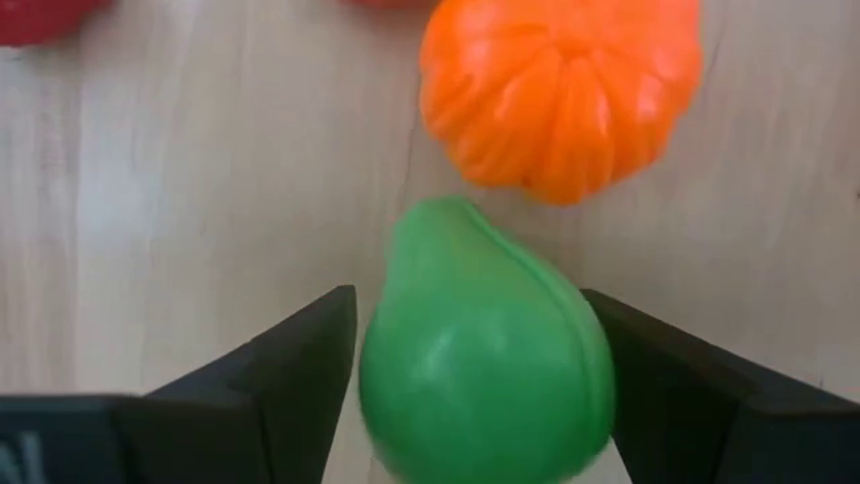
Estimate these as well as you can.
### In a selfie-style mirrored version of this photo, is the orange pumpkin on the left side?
yes

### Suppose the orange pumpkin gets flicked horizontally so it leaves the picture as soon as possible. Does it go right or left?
right

